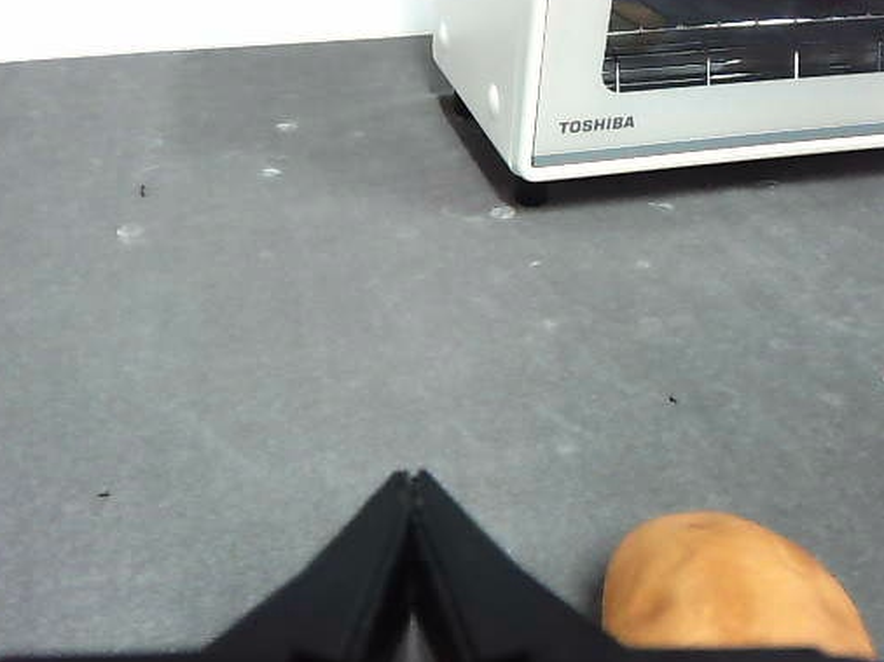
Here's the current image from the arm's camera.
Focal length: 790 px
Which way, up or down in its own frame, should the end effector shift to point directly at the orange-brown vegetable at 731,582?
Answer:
Down.
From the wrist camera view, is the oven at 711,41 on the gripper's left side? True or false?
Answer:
False.
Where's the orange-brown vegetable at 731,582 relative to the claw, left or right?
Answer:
Right.
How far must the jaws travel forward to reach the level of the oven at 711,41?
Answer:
About 32.0 centimetres.
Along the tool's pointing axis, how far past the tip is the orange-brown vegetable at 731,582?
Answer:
About 4.6 centimetres.
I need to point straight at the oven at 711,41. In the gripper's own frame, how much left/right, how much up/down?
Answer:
Right: 15.0 centimetres, then up: 7.1 centimetres.
